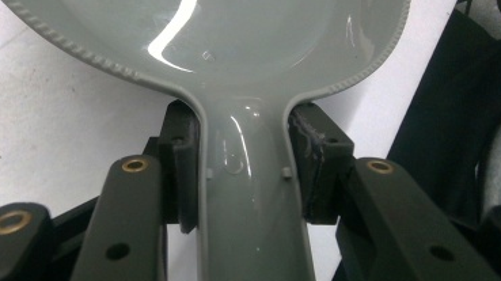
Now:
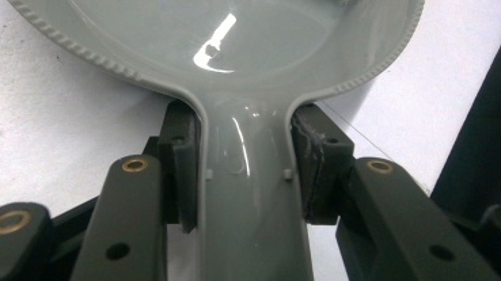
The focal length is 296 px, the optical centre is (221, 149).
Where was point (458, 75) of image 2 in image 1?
[396, 79]
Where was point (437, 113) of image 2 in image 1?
[380, 111]
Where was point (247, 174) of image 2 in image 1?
moved
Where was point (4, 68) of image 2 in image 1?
[35, 100]
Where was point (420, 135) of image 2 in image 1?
[365, 129]
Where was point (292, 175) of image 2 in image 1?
moved
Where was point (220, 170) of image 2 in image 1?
moved
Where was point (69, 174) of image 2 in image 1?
[86, 174]
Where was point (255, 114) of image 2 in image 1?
moved
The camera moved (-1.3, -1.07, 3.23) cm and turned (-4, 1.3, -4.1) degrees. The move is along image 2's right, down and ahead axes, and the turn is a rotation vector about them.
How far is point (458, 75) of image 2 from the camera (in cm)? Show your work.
Same point in image 1: (396, 79)
Lens distortion: small
With the camera's turn undone = (396, 79) rotated by (4, -1.3, 4.1) degrees = (395, 71)
Disparity in x = 395 − 458 = -63 px
Pixels from centre = 395 − 221 = 174 px
Depth = (focal length × move right − pixels from centre × move ahead) ÷ disparity = (296 × (-1.3) − 174 × 3.23) ÷ (-63) = (-384.8 − 562.02) ÷ (-63) = -946.82 ÷ (-63) = 15.0 cm
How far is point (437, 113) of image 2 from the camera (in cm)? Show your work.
Same point in image 1: (380, 111)
Lens distortion: small
With the camera's turn undone = (380, 111) rotated by (4, -1.3, 4.1) degrees = (376, 102)
Disparity in x = 376 − 437 = -61 px
Pixels from centre = 376 − 221 = 155 px
Depth = (focal length × move right − pixels from centre × move ahead) ÷ disparity = (296 × (-1.3) − 155 × 3.23) ÷ (-61) = (-384.8 − 500.65) ÷ (-61) = -885.45 ÷ (-61) = 14.5 cm
